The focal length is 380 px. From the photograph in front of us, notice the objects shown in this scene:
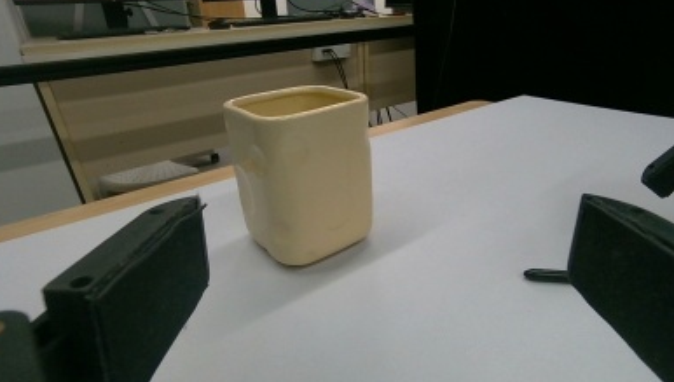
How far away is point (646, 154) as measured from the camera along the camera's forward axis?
1.334 ft

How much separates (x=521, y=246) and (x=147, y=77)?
4.366ft

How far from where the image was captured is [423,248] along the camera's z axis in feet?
0.921

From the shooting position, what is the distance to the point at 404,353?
7.76 inches

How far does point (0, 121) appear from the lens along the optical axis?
1.087 m

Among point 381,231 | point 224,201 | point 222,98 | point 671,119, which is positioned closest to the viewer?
point 381,231

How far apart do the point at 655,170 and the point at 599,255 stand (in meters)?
0.230

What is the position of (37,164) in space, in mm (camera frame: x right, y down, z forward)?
(-911, -80, 1166)

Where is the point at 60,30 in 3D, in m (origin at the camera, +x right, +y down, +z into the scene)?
(-1.232, -0.716, 1.697)

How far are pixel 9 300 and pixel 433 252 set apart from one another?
297 mm

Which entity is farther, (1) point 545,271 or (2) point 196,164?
(2) point 196,164

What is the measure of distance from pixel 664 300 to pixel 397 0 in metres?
2.624

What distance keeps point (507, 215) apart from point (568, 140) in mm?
222

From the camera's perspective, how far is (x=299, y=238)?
253 mm

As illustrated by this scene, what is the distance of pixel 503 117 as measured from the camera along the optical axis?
1.860 ft

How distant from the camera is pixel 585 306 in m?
0.215

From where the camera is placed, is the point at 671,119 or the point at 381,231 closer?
the point at 381,231

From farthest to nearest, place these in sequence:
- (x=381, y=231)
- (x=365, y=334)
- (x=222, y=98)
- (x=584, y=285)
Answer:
1. (x=222, y=98)
2. (x=381, y=231)
3. (x=365, y=334)
4. (x=584, y=285)

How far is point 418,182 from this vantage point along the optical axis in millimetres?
386

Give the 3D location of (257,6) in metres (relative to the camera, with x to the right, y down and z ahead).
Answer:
(-0.397, -0.927, 1.888)

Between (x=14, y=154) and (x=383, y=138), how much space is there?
117.9cm

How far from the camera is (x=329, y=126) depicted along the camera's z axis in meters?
0.235
